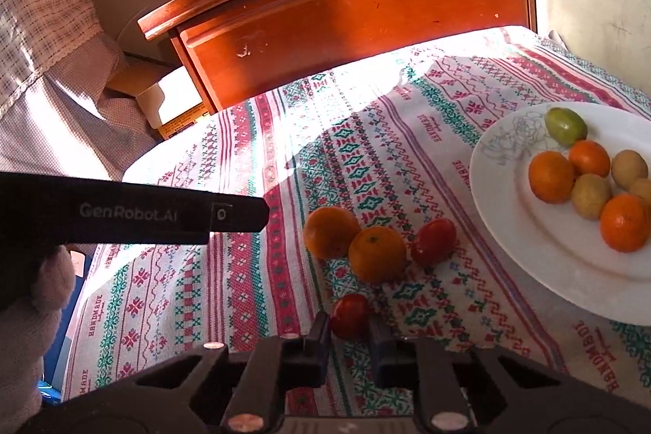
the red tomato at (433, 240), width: The estimated width of the red tomato at (433, 240) is 29 millimetres.
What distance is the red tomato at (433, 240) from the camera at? Along the camera's viewing axis, the red tomato at (433, 240) is 177 millimetres out.
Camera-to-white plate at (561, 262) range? The white plate at (561, 262) is at a depth of 152 millimetres.
